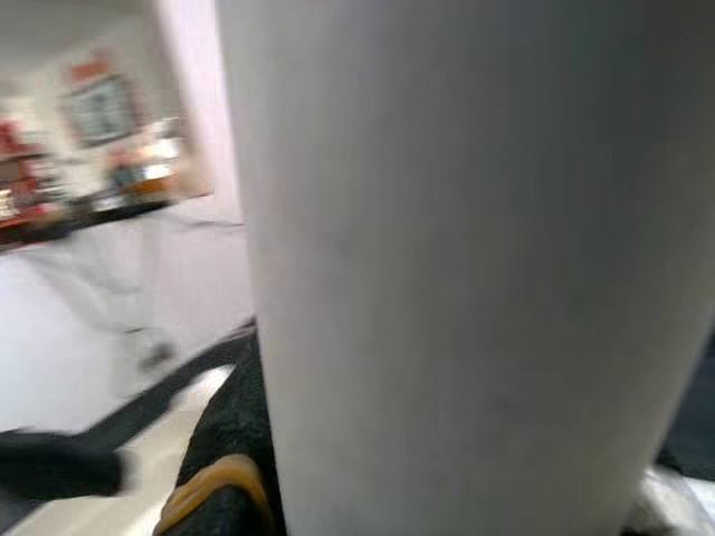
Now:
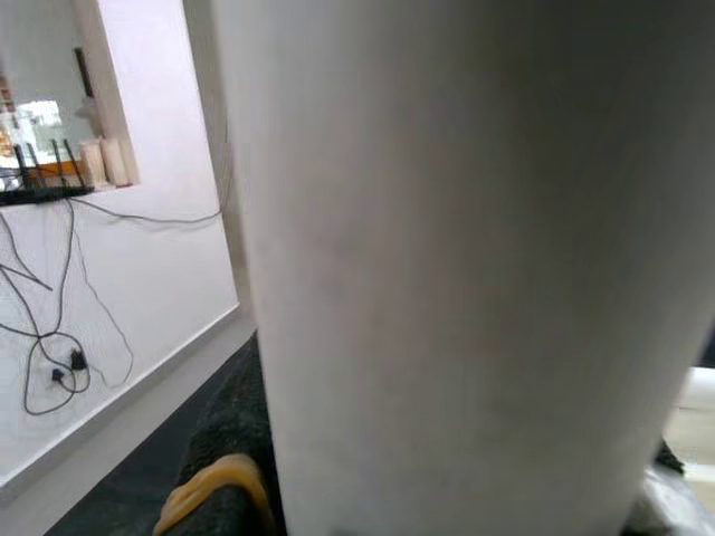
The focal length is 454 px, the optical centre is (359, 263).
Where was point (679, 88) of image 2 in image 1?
out of view
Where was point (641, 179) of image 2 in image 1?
out of view
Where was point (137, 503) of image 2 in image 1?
out of view
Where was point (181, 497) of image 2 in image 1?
on the gripper
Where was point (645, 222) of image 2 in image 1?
out of view
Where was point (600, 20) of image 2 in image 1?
out of view
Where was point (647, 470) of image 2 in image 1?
on the gripper
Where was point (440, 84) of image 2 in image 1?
out of view
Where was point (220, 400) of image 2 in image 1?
on the gripper
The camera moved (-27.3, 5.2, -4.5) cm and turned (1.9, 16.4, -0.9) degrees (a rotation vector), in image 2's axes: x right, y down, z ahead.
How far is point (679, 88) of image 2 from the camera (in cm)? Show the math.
Match in image 1: out of view, so can't triangulate
Depth ≈ 4.1 cm
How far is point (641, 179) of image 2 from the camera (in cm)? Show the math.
Match in image 1: out of view, so can't triangulate
Depth ≈ 4.3 cm
